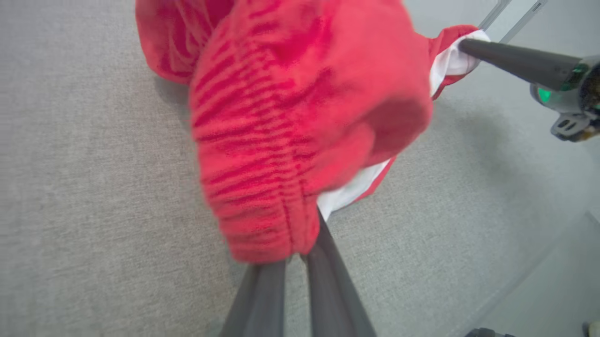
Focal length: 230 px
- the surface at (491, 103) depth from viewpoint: 32 centimeters.
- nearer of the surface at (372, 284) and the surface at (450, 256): The surface at (372, 284).
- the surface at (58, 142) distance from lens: 12 centimeters.
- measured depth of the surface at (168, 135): 14 centimeters.
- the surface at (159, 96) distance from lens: 15 centimeters.
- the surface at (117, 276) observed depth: 10 centimeters.
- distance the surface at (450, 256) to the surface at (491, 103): 27 centimeters.
